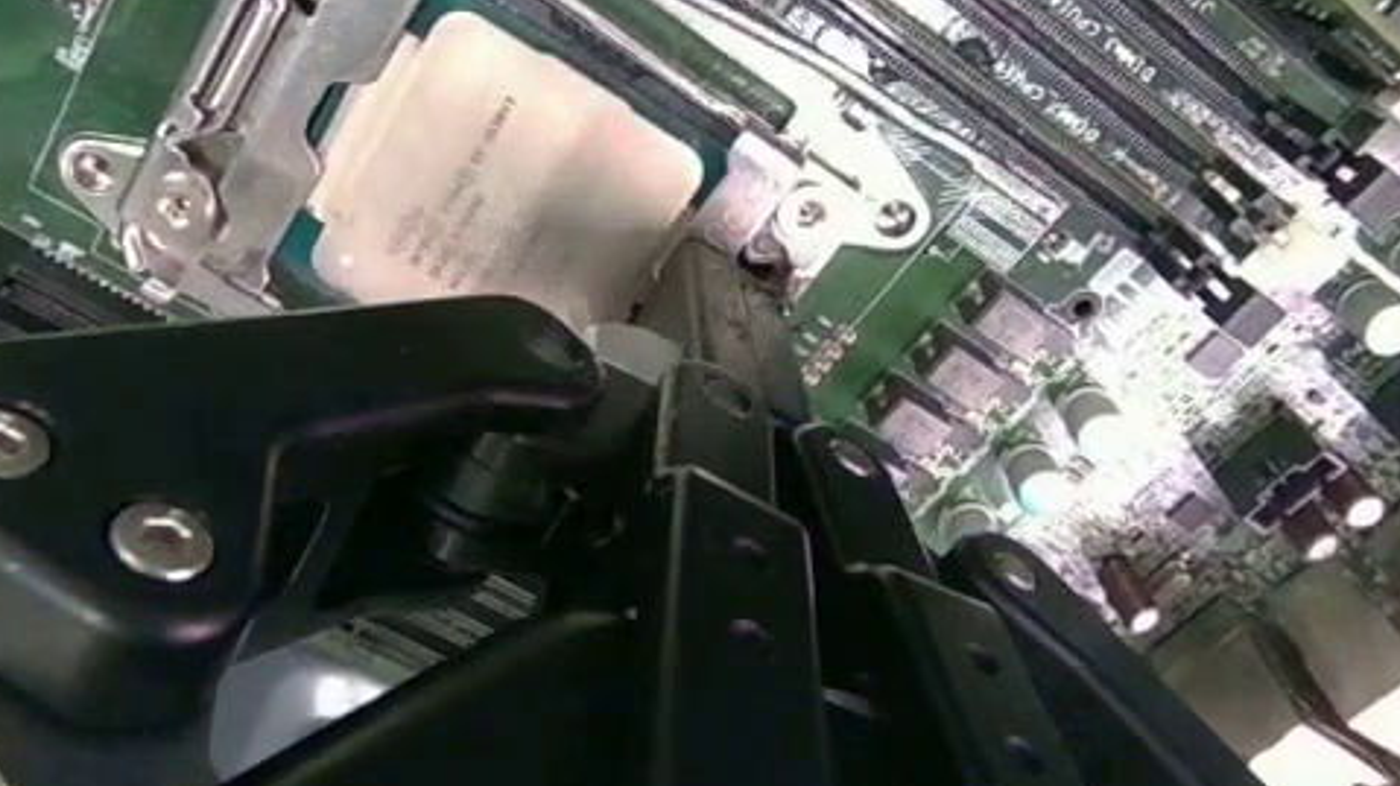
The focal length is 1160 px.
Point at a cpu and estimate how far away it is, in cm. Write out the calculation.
Location: (518, 168)
Opposite edges: (344, 114), (638, 288)
Apparent size = √((638 − 344)² + (288 − 114)²) = 342 px
True size ≈ 4.4 cm
Depth = focal length × true size / apparent size = 1160 × 4.4 / 342 = 14.9 cm
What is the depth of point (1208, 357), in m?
0.17
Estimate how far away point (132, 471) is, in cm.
7.4
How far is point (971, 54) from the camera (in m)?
0.15
